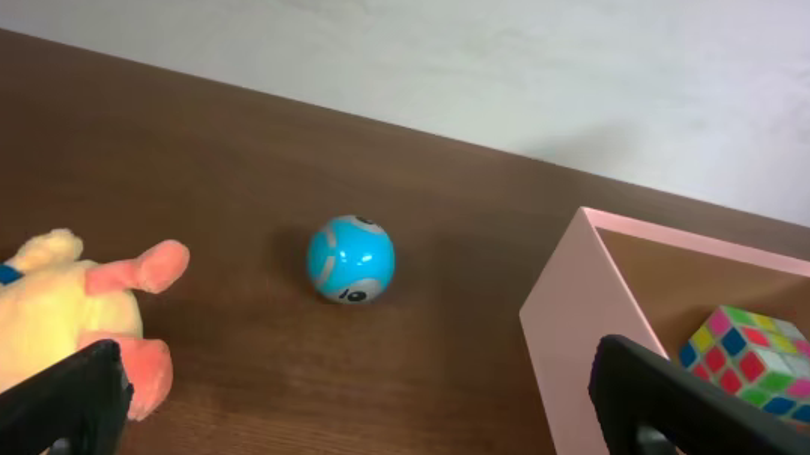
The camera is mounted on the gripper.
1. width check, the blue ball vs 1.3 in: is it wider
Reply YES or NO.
YES.
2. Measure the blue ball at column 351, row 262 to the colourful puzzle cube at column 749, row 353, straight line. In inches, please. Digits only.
10.3
